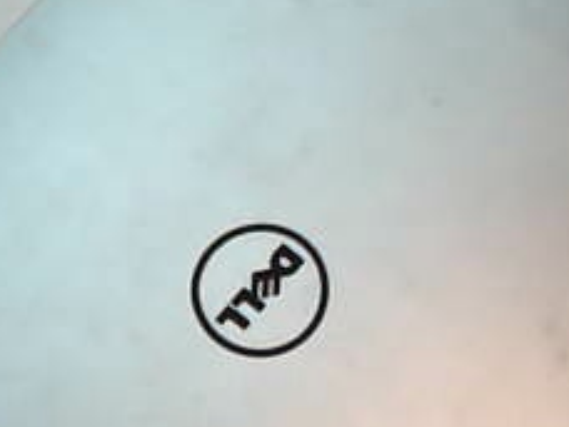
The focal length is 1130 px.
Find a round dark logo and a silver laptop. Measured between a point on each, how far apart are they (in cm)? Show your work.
Round dark logo: at (263, 288), depth ≈ 32.9 cm
Silver laptop: at (240, 343), depth ≈ 32.5 cm
Difference in the image plane ≈ 1.7 cm
Depth difference = 32.9 − 32.5 = 0.4 cm
Distance = √(difference in the image plane² + depth difference²) = √(1.7² + 0.4²) = 1.7 cm
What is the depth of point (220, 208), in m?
0.335
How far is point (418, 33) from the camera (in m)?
0.348
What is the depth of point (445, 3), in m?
0.351
